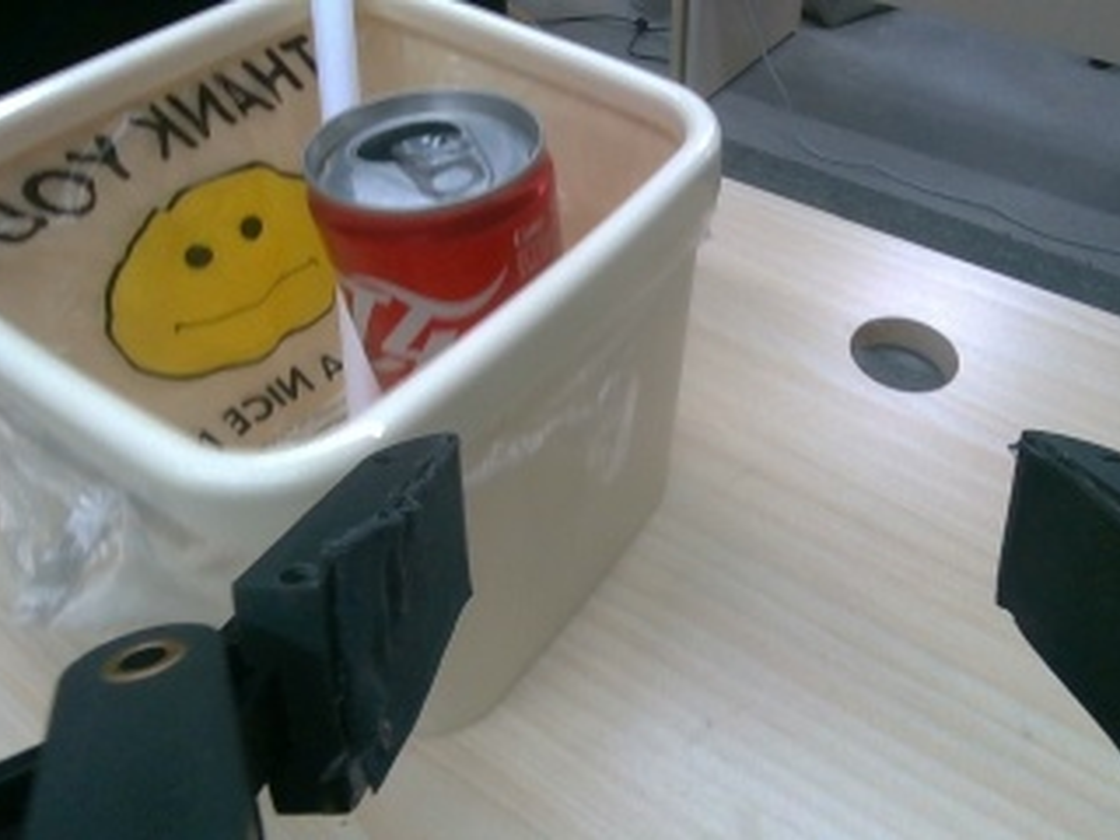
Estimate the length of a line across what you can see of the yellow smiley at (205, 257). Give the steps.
Real size ~ 6.2 cm
Edges: (183, 192), (241, 361)
Size in the image = sqrt((241 - 183)**2 + (361 - 192)**2) = 179 px
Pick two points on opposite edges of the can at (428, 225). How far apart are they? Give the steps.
Real size ~ 5.2 cm
Edges: (334, 262), (553, 177)
Size in the image = sqrt((553 - 334)**2 + (262 - 177)**2) = 235 px
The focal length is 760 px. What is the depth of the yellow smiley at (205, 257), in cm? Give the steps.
Depth = focal length * real size / size in the image = 760 * 6.2 / 179 = 26.3 cm
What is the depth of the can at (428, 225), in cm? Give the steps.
Depth = focal length * real size / size in the image = 760 * 5.2 / 235 = 16.8 cm
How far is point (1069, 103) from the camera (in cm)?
183.6
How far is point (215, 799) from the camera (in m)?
0.046
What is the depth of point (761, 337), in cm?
35.6
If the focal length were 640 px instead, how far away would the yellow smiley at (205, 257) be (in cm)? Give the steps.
Depth = focal length * real size / size in the image = 640 * 6.2 / 179 = 22.2 cm
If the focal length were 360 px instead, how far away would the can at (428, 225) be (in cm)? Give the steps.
Depth = focal length * real size / size in the image = 360 * 5.2 / 235 = 8.0 cm
